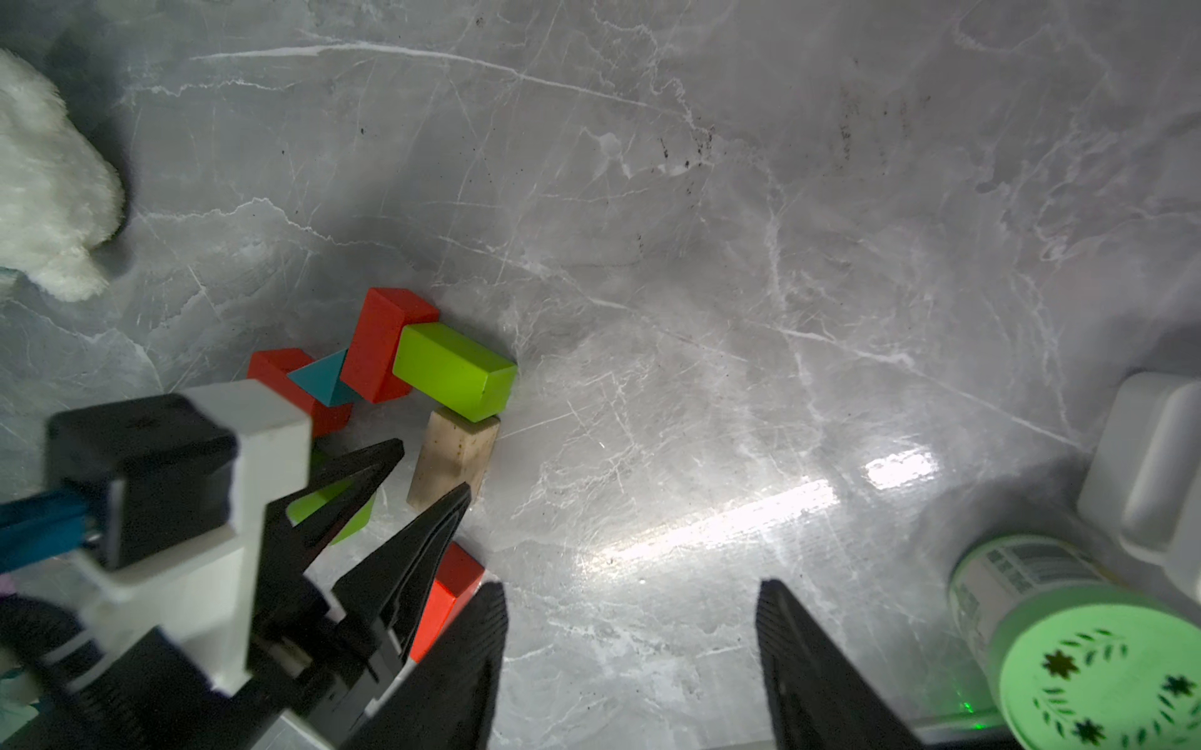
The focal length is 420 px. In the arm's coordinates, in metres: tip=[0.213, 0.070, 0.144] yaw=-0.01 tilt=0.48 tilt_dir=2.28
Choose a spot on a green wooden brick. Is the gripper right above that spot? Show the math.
Green wooden brick: pixel (465, 376)
Where the gripper would land: (698, 440)
Error right in the picture ≈ -0.122 m
Error up in the picture ≈ 0.031 m
Picture right, in the arm's axes = (cos(yaw), sin(yaw)) = (cos(-0.01), sin(-0.01)) = (1.000, -0.010)
Picture up, in the arm's axes = (-sin(yaw), cos(yaw)) = (0.010, 1.000)
Move = error right × picture right + error up × picture up = -0.122 × (1.000, -0.010) + 0.031 × (0.010, 1.000) = (-0.122, 0.032) m
New position = tip + move = (0.213, 0.070) + (-0.122, 0.032) = (0.091, 0.102) m
Length of the move = √((-0.122)² + 0.032²) = 0.126 m
Lined up (within 0.02 m)? 0.126 ≥ 0.02, so no
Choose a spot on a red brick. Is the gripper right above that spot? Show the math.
Red brick: pixel (394, 308)
Where the gripper would land: (698, 440)
Error right in the picture ≈ -0.170 m
Error up in the picture ≈ 0.066 m
Picture right, in the arm's axes = (cos(yaw), sin(yaw)) = (cos(-0.01), sin(-0.01)) = (1.000, -0.010)
Picture up, in the arm's axes = (-sin(yaw), cos(yaw)) = (0.010, 1.000)
Move = error right × picture right + error up × picture up = -0.170 × (1.000, -0.010) + 0.066 × (0.010, 1.000) = (-0.169, 0.068) m
New position = tip + move = (0.213, 0.070) + (-0.169, 0.068) = (0.044, 0.138) m
Length of the move = √((-0.169)² + 0.068²) = 0.182 m
Lined up (within 0.02 m)? 0.182 ≥ 0.02, so no
